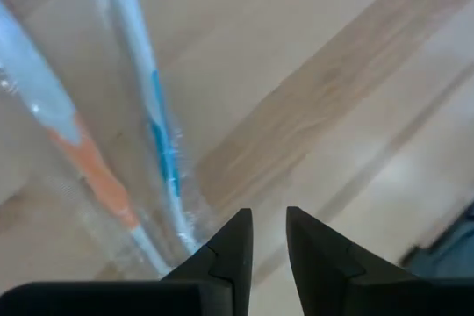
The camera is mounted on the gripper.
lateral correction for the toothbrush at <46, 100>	Left.
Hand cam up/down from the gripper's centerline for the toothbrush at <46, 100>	Up.
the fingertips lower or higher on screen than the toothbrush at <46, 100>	Lower.
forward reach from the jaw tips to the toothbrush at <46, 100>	1.5 centimetres.
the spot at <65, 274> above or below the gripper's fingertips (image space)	Below.
